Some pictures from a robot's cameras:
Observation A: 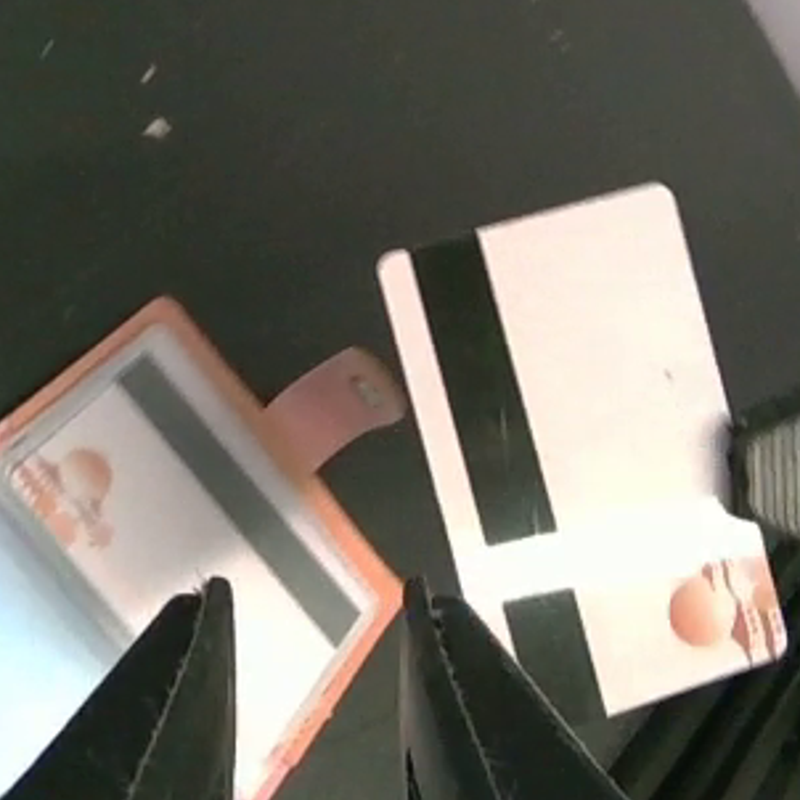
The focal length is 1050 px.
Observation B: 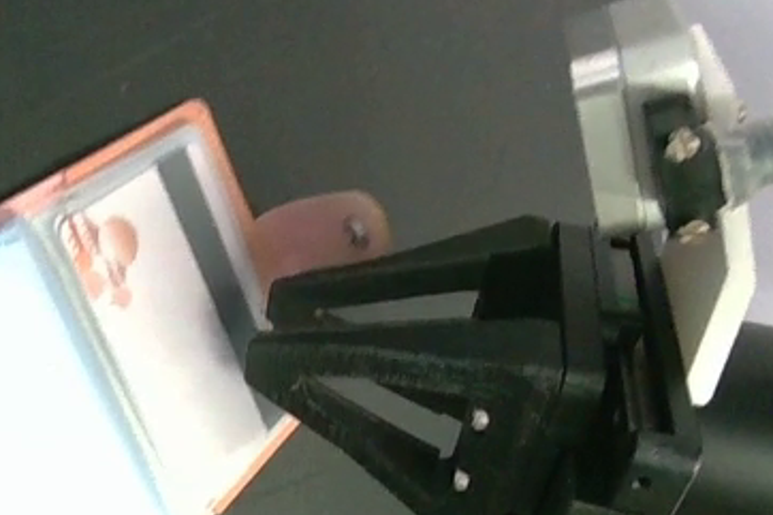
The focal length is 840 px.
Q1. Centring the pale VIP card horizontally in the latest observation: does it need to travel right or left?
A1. Right

